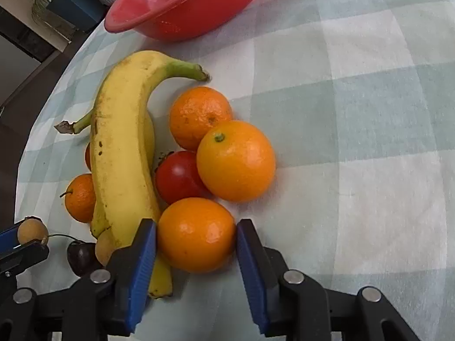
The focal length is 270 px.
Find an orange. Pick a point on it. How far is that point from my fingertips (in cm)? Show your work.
Where the fingertips would meet: at (197, 232), depth ≈ 12.9 cm
Orange: at (196, 233), depth ≈ 10.9 cm
Forward = object depth − fingertip depth = 10.9 − 12.9 = -2.0 cm
Right of the fingertips ≈ -0.1 cm
Down from the fingertips ≈ -0.5 cm
Straight-line distance = √(forward² + right² + down²) = √((-2.0)² + (-0.1)² + (-0.5)²) = 2.1 cm
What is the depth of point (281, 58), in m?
0.162
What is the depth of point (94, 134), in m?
0.140
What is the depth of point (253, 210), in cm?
13.1
